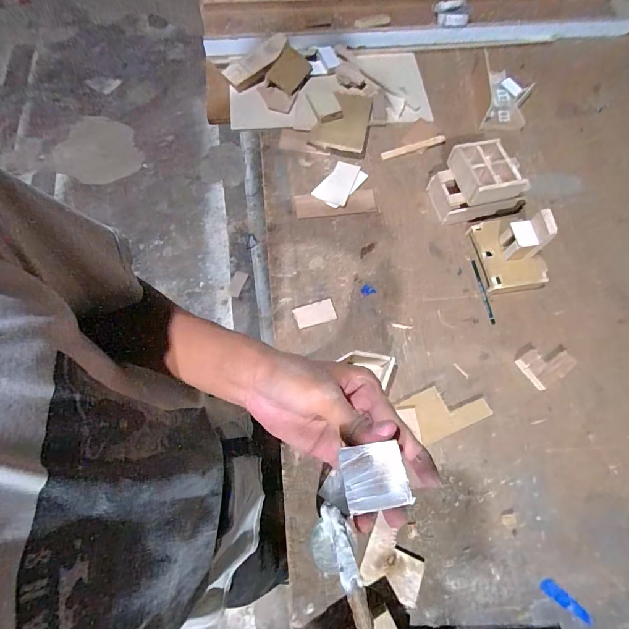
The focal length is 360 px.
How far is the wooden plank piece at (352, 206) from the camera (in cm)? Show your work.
Edges: (293, 207), (375, 200)
Physical size across the view ≈ 18.5 cm
Size in the image = √((375 - 293)² + (207 - 200)²) = 82 px
Distance = focal length · physical size / size in the image = 360 · 18.5 / 82 = 81.2 cm
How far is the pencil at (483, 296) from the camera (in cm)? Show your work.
Edges: (473, 259), (493, 325)
Physical size across the view ≈ 14.1 cm
Size in the image = √((493 - 473)² + (325 - 259)²) = 69 px
Distance = focal length · physical size / size in the image = 360 · 14.1 / 69 = 73.6 cm
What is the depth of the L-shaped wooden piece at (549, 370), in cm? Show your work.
Edges: (527, 379), (566, 350)
Physical size across the view ≈ 9.1 cm
Size in the image = √((566 - 527)² + (379 - 350)²) = 49 px
Distance = focal length · physical size / size in the image = 360 · 9.1 / 49 = 66.9 cm
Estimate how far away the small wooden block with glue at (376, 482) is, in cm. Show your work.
Edges: (366, 444), (382, 511)
Physical size across the view ≈ 4.0 cm
Size in the image = √((382 - 366)² + (511 - 444)²) = 69 px
Distance = focal length · physical size / size in the image = 360 · 4.0 / 69 = 20.9 cm
